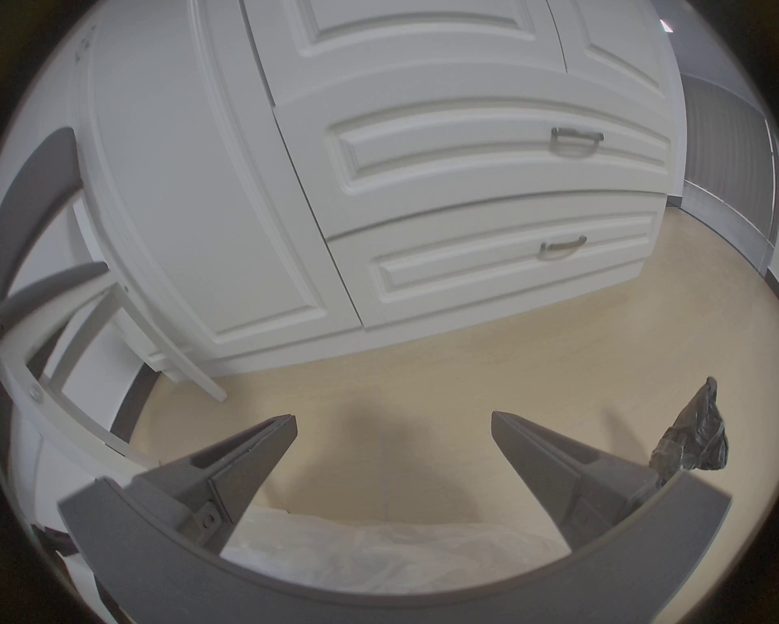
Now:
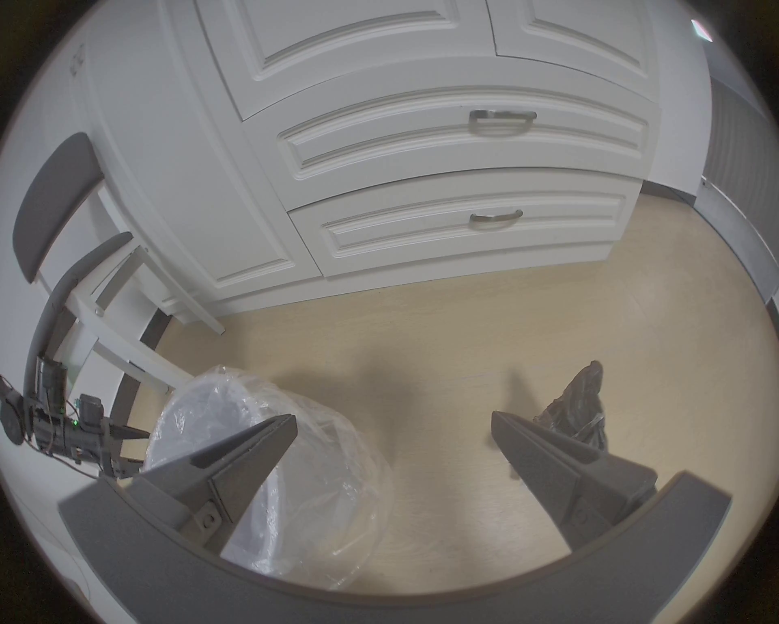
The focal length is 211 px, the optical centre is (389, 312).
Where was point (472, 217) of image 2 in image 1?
[544, 246]
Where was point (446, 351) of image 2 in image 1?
[535, 403]
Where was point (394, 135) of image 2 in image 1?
[475, 146]
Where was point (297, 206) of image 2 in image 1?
[340, 233]
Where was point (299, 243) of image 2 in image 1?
[336, 284]
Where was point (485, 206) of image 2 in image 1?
[554, 233]
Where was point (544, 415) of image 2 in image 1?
[666, 446]
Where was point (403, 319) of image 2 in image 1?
[471, 372]
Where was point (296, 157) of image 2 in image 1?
[349, 161]
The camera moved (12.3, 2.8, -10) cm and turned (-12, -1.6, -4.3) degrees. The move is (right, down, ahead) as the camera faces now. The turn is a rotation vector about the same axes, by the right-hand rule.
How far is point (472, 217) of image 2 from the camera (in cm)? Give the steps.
Match in image 1: (544, 246)
Lens distortion: too large to triangulate
Depth by eye ~ 37.0 cm
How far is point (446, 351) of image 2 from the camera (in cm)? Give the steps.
Match in image 1: (535, 403)
Lens distortion: too large to triangulate
Depth by eye ~ 40.5 cm
